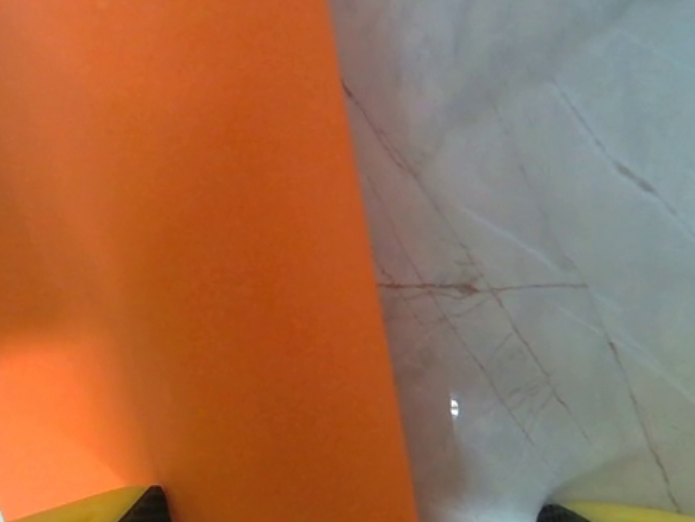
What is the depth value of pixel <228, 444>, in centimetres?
9.7 centimetres.
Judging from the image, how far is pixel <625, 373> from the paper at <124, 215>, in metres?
0.071 metres.
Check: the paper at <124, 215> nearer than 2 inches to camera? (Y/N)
N.
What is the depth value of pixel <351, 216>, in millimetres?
82 millimetres.
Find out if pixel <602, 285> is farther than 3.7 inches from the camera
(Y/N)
N.
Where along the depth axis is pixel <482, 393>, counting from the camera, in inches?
3.3 inches.
